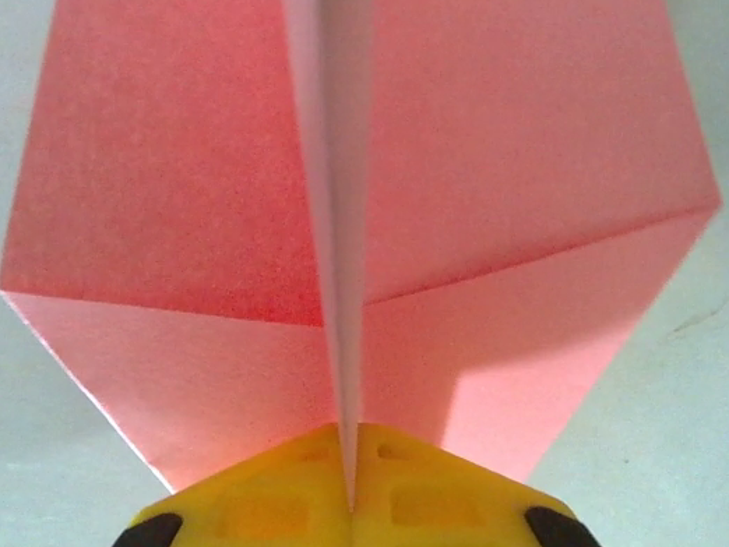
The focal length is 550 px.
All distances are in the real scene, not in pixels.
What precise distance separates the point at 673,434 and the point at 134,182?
15.0 cm

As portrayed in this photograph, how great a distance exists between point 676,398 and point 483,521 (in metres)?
0.109

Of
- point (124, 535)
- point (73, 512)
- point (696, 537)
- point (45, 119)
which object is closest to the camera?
point (124, 535)

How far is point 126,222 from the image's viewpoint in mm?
81

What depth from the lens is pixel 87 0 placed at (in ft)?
0.264

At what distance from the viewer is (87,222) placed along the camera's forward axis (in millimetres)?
80

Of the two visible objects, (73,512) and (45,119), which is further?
(73,512)

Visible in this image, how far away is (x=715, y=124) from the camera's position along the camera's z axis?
0.127 metres

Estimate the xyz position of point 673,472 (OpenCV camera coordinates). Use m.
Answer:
(0.086, 0.055, 0.157)

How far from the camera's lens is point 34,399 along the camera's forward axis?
0.097 metres

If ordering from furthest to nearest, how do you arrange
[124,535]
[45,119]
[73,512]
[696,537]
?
[696,537], [73,512], [45,119], [124,535]

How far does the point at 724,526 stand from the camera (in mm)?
172

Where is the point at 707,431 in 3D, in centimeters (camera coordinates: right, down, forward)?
(9.5, 4.4, 15.7)

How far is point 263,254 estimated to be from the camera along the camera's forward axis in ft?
0.274

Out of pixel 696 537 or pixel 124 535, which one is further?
pixel 696 537

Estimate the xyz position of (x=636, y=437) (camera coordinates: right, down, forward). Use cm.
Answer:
(7.1, 4.3, 14.8)

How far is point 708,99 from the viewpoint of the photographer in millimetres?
124

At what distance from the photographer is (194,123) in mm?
83

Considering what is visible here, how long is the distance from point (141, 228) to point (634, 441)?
135 mm

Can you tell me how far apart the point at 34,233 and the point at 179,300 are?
0.080ft

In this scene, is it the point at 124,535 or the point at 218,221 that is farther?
the point at 218,221
